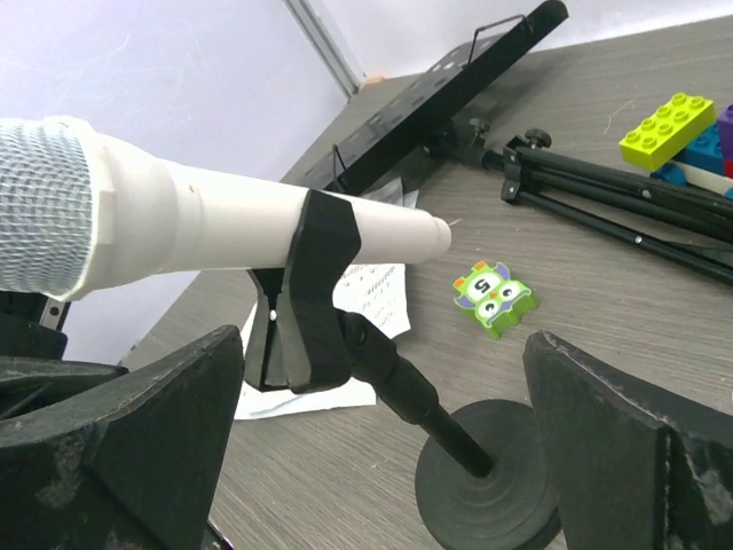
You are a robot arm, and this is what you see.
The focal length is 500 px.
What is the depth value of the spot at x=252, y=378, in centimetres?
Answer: About 19.9 centimetres
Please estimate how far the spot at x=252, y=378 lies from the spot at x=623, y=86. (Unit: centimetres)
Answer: About 52.8 centimetres
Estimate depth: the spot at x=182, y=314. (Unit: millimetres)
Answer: About 744 millimetres
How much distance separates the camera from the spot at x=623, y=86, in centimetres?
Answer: About 52.9 centimetres
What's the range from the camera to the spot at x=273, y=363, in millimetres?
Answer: About 194 millimetres
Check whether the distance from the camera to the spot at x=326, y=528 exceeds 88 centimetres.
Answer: No
